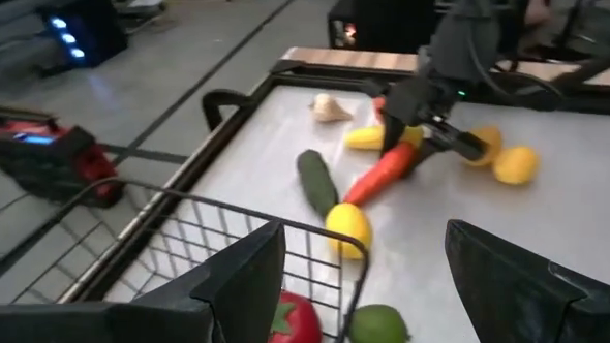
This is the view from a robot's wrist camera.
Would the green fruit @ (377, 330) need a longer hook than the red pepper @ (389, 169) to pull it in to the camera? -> no
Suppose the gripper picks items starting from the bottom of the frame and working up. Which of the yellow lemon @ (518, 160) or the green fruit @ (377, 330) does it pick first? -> the green fruit
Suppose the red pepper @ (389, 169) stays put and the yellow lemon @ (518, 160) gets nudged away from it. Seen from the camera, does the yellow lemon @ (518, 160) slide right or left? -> right
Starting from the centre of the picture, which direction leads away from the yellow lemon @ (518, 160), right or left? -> left
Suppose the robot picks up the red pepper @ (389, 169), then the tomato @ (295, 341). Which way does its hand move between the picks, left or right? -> left
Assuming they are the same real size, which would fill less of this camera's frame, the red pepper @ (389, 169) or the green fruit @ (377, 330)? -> the red pepper
